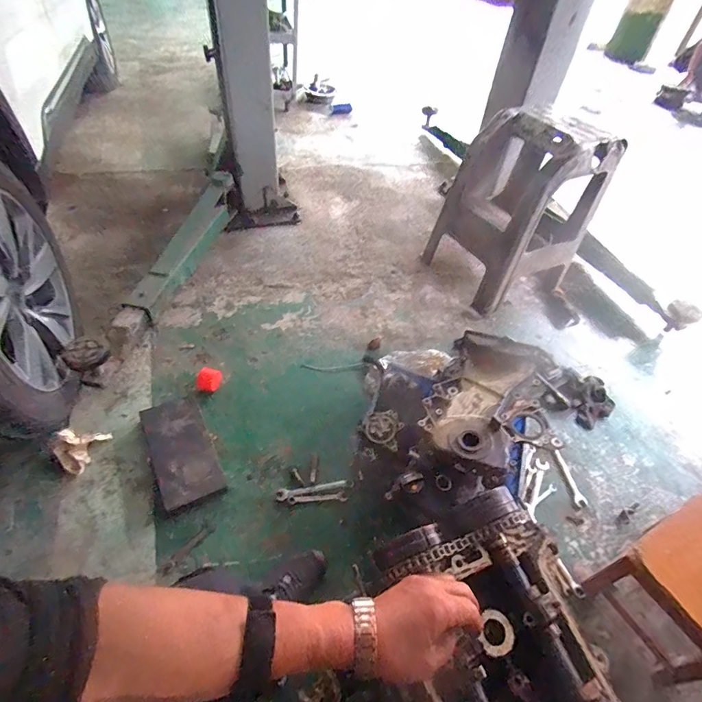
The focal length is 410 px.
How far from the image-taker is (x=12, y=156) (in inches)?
43.34

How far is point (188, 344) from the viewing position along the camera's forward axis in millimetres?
1371

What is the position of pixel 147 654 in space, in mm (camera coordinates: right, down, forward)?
(-144, 214, 287)

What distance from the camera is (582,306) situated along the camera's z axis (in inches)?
63.53

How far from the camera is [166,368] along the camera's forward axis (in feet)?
4.26

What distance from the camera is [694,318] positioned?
1.47 m

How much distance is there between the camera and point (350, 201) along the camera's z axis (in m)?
2.07

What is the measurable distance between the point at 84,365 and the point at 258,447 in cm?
58.1

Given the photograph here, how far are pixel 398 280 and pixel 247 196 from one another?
77.2 centimetres

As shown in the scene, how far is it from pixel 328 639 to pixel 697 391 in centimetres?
162.2

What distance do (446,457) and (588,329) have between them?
0.98 m

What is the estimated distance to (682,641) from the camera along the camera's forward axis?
80.4 cm

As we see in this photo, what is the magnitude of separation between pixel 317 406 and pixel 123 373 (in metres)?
0.61

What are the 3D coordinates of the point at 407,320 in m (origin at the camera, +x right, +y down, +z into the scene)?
(0.213, -0.115, 1.535)

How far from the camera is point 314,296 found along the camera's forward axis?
1561mm

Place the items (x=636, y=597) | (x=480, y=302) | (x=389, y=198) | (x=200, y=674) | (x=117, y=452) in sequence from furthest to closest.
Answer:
(x=389, y=198)
(x=480, y=302)
(x=117, y=452)
(x=636, y=597)
(x=200, y=674)

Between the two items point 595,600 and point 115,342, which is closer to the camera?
point 595,600

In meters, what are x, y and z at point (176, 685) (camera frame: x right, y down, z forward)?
(-0.125, 0.239, 0.291)

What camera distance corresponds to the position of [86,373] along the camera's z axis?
3.889 ft

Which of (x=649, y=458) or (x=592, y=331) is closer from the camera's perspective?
(x=649, y=458)

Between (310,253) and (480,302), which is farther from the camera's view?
(310,253)

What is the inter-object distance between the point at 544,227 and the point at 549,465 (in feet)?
2.78

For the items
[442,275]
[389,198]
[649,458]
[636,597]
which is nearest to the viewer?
[636,597]
